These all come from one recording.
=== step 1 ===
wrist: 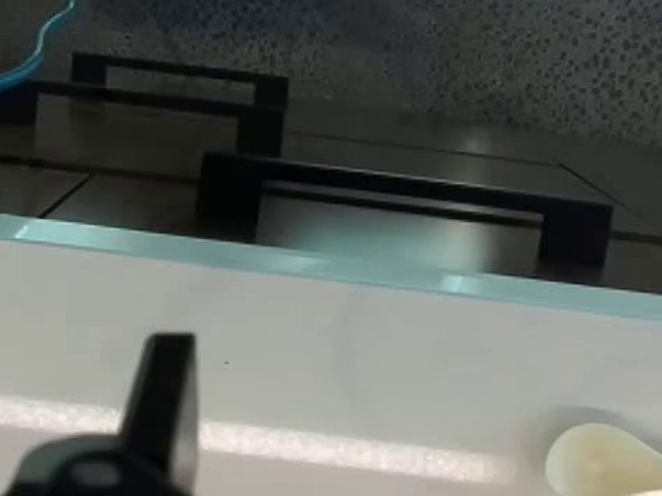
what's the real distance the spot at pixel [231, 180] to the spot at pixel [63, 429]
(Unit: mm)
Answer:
180
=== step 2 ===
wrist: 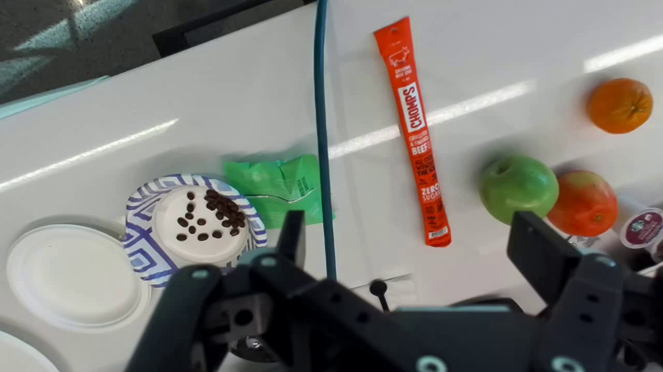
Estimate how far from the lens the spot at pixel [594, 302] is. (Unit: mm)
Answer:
89
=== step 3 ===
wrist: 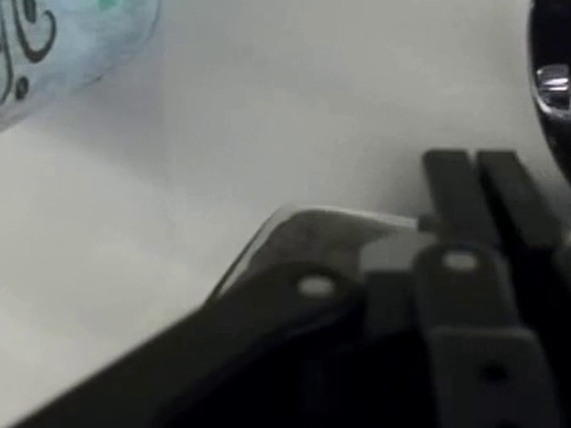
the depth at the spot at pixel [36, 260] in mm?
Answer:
351
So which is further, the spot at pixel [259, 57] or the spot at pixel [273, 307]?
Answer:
spot at pixel [259, 57]
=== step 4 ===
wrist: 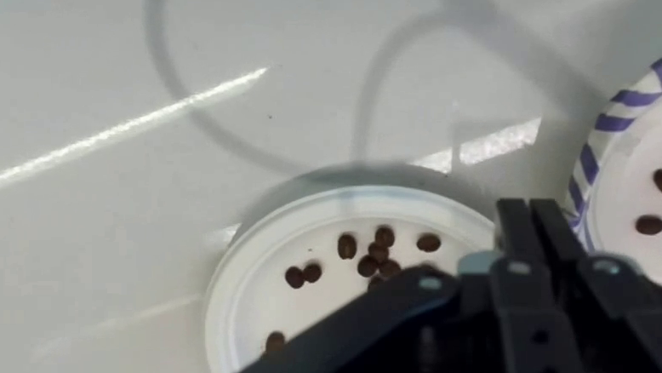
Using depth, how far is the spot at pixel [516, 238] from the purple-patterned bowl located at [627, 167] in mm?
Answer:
128
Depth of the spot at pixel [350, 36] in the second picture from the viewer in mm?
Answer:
348
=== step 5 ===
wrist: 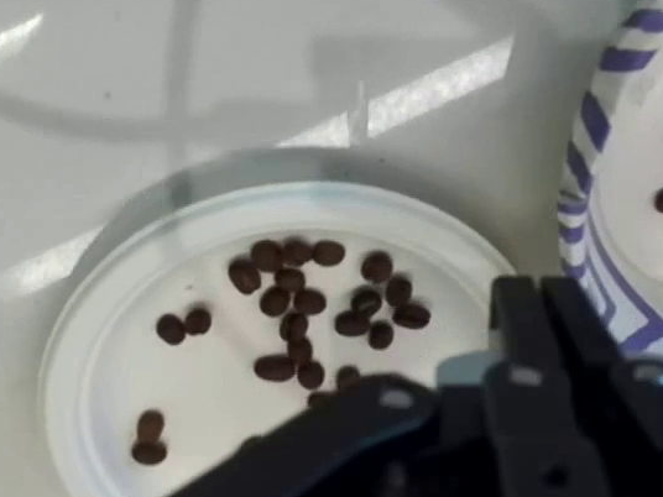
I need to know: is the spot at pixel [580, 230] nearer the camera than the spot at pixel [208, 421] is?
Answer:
yes
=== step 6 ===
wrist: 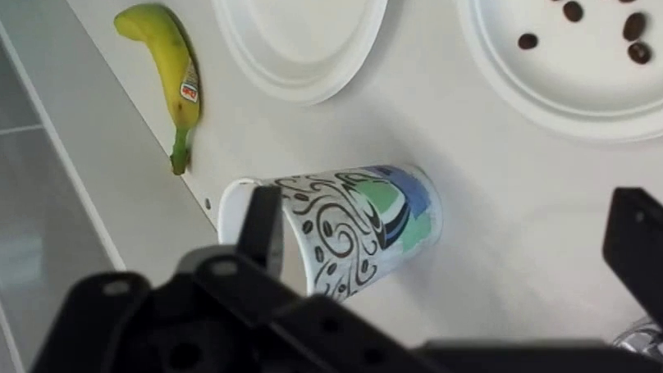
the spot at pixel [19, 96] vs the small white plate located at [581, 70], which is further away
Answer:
spot at pixel [19, 96]
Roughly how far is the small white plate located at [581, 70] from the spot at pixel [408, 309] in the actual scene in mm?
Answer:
198
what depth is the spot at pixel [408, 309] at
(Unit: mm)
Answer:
406
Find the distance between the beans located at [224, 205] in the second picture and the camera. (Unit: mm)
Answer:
409
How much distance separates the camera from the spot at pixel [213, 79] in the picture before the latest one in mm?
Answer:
234
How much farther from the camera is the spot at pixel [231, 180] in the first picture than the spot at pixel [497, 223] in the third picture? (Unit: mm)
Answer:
423
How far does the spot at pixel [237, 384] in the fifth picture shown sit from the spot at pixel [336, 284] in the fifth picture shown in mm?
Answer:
45
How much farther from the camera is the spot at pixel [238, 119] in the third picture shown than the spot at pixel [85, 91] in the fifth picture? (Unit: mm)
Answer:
70
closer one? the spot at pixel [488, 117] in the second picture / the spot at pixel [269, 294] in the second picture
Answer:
spot at pixel [269, 294] in the second picture
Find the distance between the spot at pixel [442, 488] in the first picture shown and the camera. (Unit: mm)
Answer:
458
